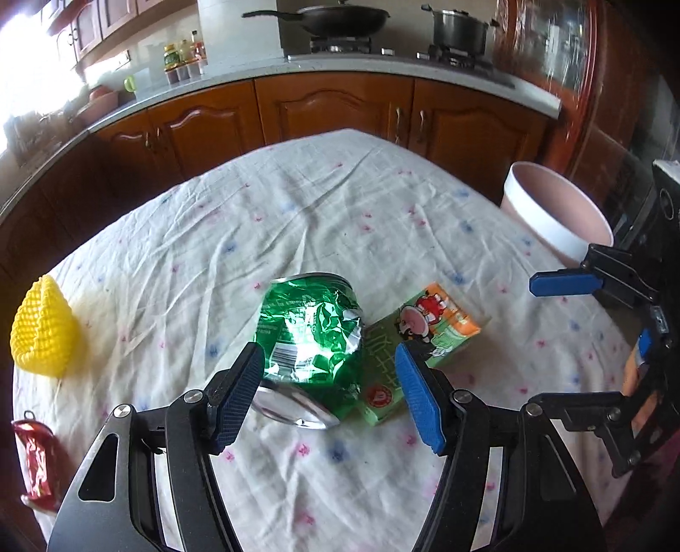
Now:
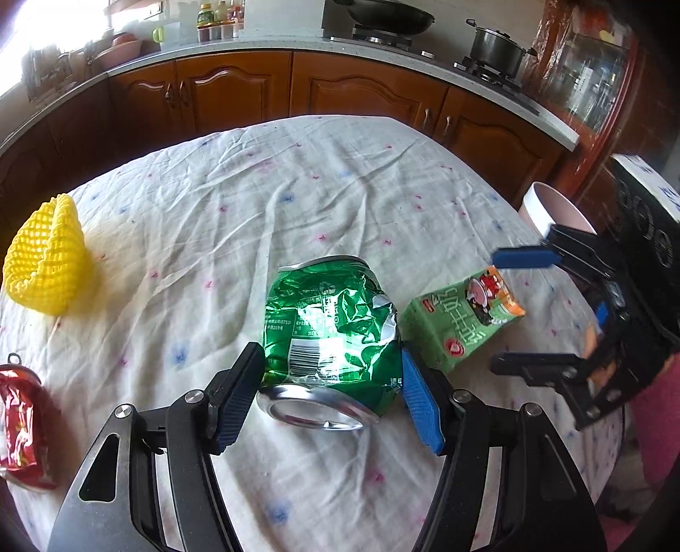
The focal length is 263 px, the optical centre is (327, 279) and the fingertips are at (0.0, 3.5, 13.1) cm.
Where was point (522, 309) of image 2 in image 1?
[478, 326]
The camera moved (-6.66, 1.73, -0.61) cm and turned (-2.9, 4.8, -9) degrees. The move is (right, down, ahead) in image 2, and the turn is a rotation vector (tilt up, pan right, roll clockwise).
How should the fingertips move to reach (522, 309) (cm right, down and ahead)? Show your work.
In image 1: (478, 326)
Lens distortion: too large to triangulate
Depth by eye ≈ 14.8 cm
Right of the camera ≈ 13.9 cm
Down from the camera ≈ 2.2 cm
From the fingertips = (right, down, depth) - fingertips = (13.9, 2.2, 14.8) - (0.0, 3.5, 13.1) = (13.9, -1.3, 1.7) cm
Is that point where the fingertips would close? no
